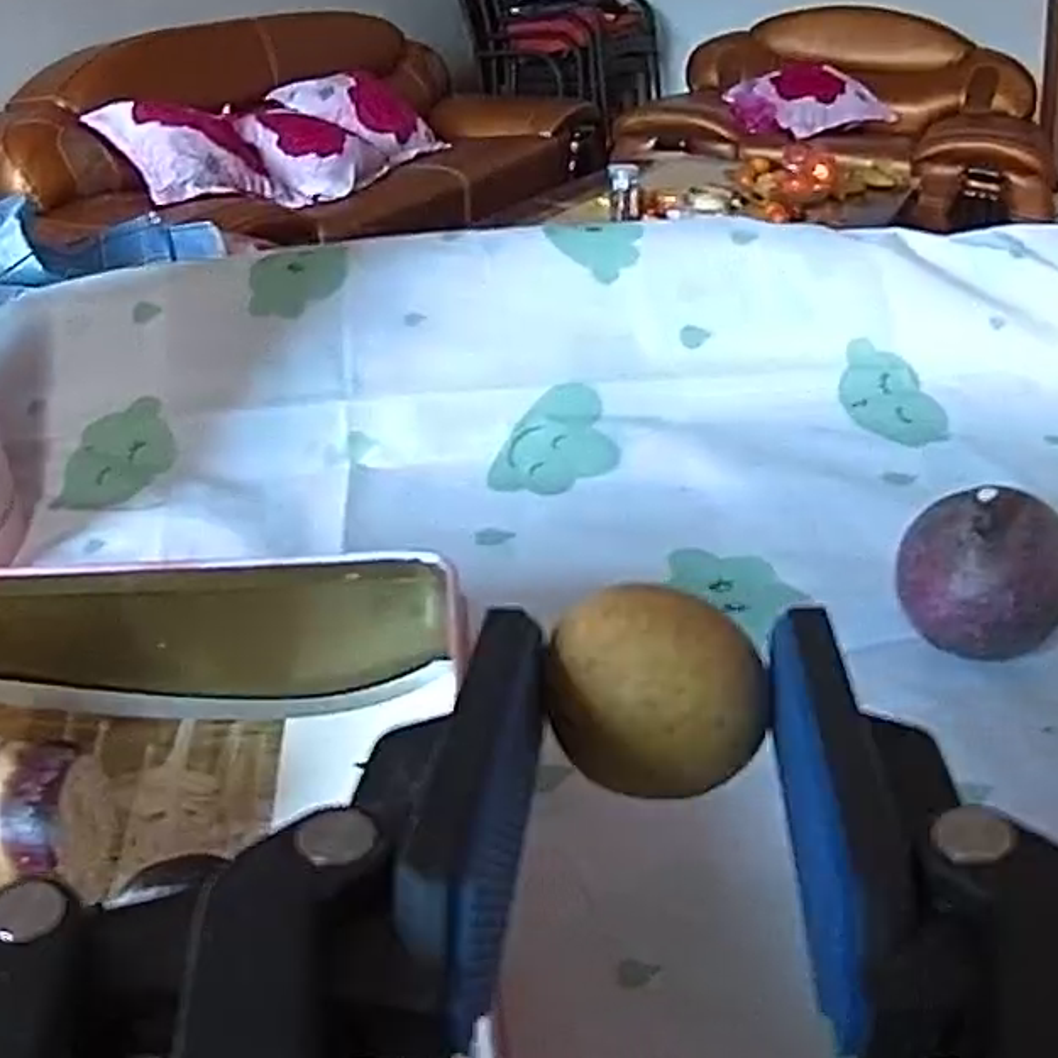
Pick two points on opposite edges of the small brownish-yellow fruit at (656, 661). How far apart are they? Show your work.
Physical size ≈ 2.4 cm
Endpoints: (656, 586), (656, 796)
Size in the image = 796 - 586 = 210 px
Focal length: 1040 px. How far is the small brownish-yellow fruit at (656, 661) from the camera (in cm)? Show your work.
Depth = focal length × physical size / size in the image = 1040 × 2.4 / 210 = 11.9 cm
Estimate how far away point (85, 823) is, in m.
0.181
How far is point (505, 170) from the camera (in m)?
3.066
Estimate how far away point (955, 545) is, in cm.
26.6
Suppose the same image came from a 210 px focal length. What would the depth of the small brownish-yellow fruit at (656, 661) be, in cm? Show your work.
Depth = focal length × physical size / size in the image = 210 × 2.4 / 210 = 2.4 cm
